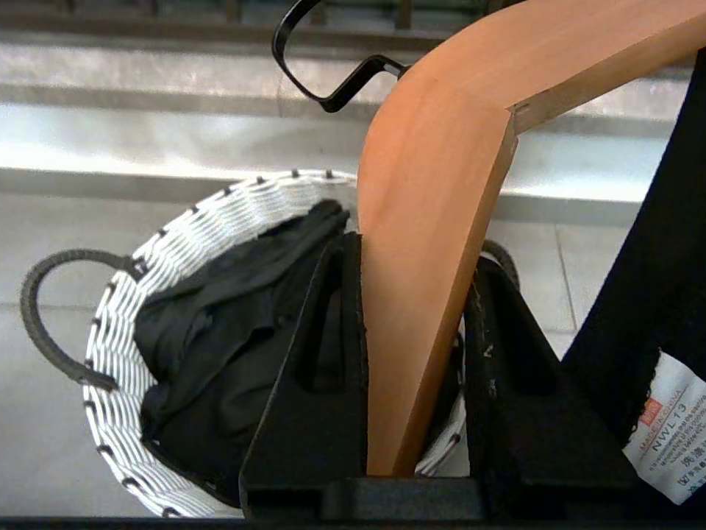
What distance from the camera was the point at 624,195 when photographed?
86.6 centimetres

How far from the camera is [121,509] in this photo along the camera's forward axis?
647 mm

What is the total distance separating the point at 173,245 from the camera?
0.515 m

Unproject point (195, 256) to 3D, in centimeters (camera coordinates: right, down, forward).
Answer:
(-17.8, -0.9, 54.3)

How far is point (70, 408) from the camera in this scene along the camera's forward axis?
714mm

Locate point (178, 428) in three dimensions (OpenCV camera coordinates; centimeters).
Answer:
(-15.8, 14.8, 43.3)

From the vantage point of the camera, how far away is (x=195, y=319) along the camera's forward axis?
45.5 cm

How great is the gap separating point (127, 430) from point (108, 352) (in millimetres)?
77

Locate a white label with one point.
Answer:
[696, 430]

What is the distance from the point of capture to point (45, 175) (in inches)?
35.69

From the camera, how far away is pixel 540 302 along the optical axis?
0.788m

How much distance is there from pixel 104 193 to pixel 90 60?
24.8 cm

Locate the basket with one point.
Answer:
(140,294)

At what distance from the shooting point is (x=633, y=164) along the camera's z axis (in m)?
0.813

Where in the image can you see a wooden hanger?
(433, 243)

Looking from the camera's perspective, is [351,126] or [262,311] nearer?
[262,311]

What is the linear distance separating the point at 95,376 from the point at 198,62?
0.488m

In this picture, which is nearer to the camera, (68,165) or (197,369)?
(197,369)

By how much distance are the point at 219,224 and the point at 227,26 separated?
0.327m
